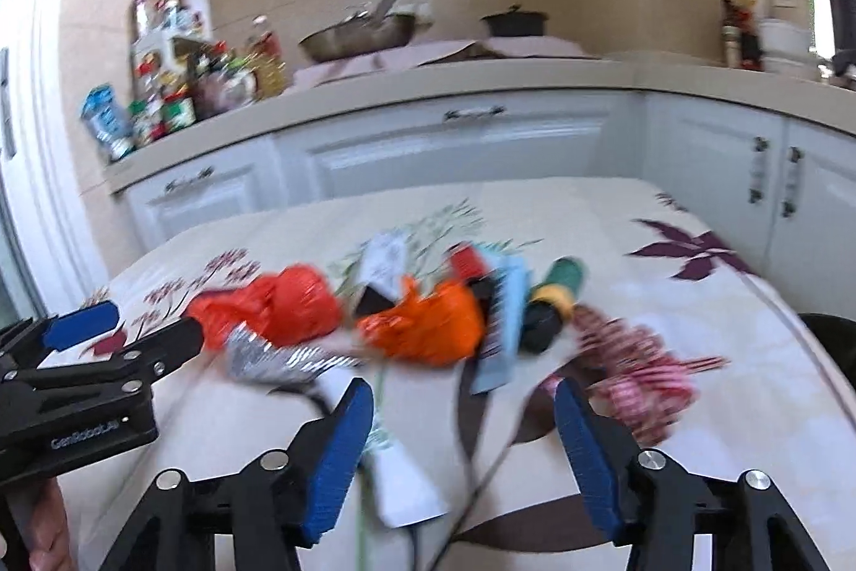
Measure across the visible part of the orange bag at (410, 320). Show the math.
Real size ≈ 6.2 cm
Edges: (364, 317), (483, 325)
Size in the image = √((483 - 364)² + (325 - 317)²) = 119 px
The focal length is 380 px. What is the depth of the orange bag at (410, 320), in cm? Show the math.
Distance from the camera = focal length · real size / size in the image = 380 · 6.2 / 119 = 19.8 cm
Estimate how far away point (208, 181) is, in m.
0.614
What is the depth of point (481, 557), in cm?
10.6
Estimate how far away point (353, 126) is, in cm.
65.3
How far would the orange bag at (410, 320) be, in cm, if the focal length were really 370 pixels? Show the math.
Distance from the camera = focal length · real size / size in the image = 370 · 6.2 / 119 = 19.3 cm
